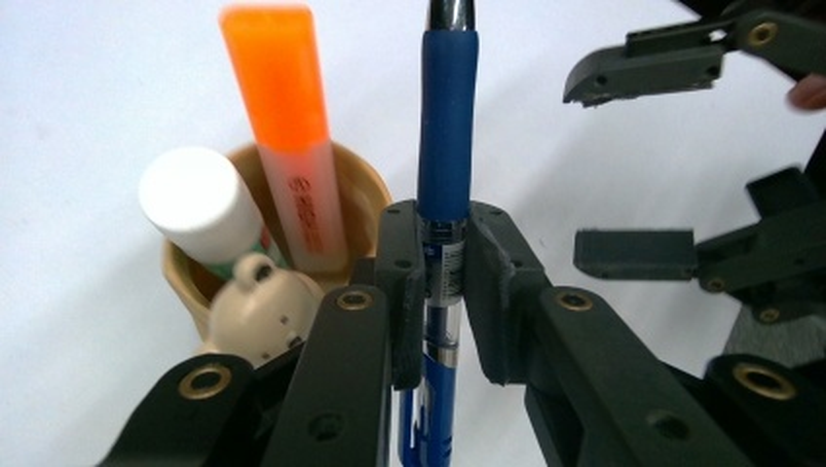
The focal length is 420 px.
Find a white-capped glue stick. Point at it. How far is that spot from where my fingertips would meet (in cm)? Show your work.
Where the fingertips would meet: pixel (451, 257), depth ≈ 11.2 cm
White-capped glue stick: pixel (195, 199), depth ≈ 11.1 cm
Forward = object depth - fingertip depth = 11.1 - 11.2 = -0.1 cm
Right of the fingertips ≈ -6.7 cm
Down from the fingertips ≈ -1.5 cm
Straight-line distance = √(forward² + right² + down²) = √((-0.1)² + (-6.7)² + (-1.5)²) = 6.9 cm
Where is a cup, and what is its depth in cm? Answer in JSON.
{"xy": [365, 183], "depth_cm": 15.9}
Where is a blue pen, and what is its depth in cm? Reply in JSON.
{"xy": [447, 146], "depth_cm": 9.4}
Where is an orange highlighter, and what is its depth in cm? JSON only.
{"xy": [283, 125], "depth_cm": 12.8}
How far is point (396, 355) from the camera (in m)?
0.078
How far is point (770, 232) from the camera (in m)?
0.139
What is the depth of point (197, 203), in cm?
11.0
